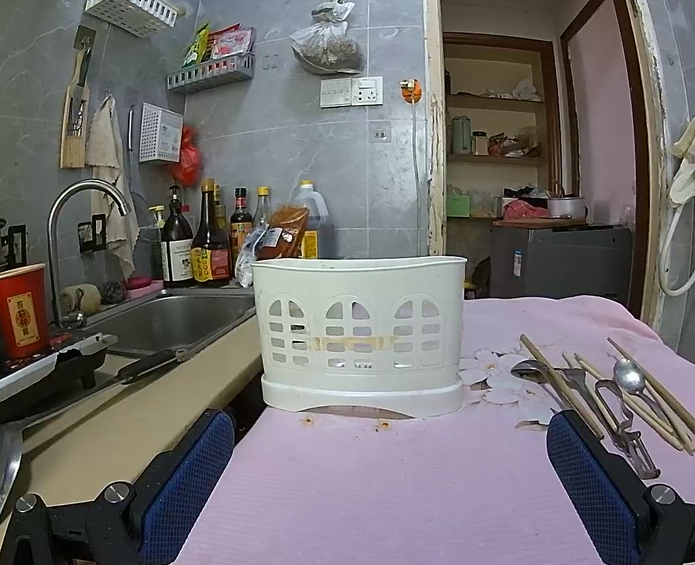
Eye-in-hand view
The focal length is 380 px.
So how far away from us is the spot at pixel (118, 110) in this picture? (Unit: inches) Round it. 29 inches
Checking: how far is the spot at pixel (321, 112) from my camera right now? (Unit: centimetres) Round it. 96 centimetres
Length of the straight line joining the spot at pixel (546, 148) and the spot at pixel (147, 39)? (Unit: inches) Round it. 85 inches
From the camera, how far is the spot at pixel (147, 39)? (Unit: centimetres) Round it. 79 centimetres
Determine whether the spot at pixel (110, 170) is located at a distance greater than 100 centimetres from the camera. no
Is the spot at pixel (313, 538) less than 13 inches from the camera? yes
